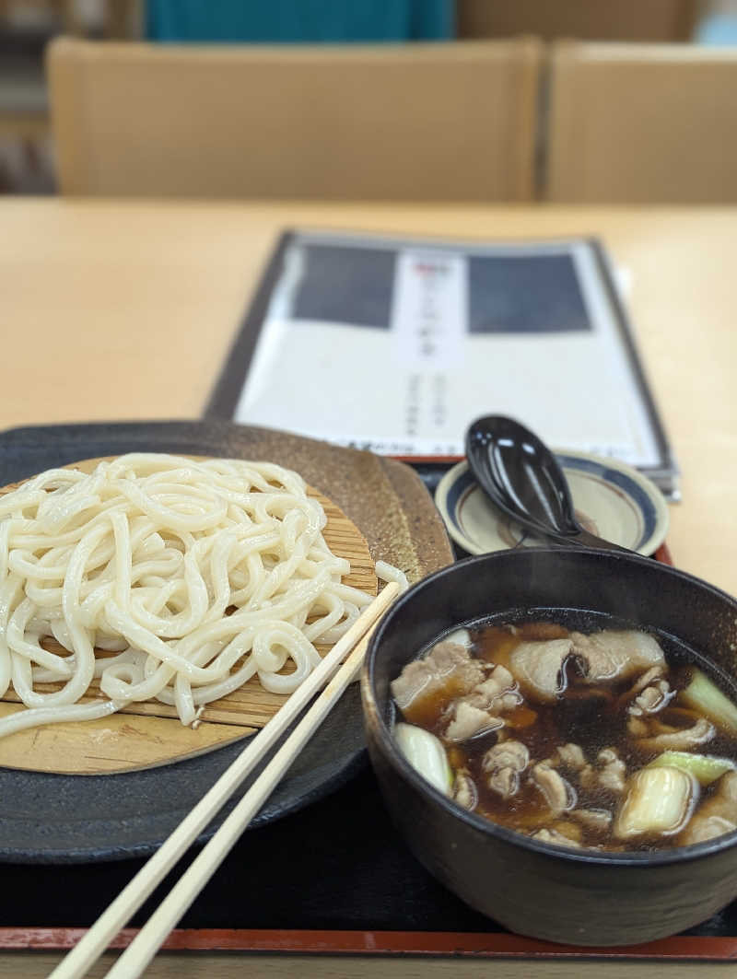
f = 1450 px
Input: How far into the scene is the laminated menu located at (443, 347), counting from the camera in cm?
Output: 84.3
Input: how long is the small ceramic dish located at (593, 504)
I need it in cm.
Output: 10.2
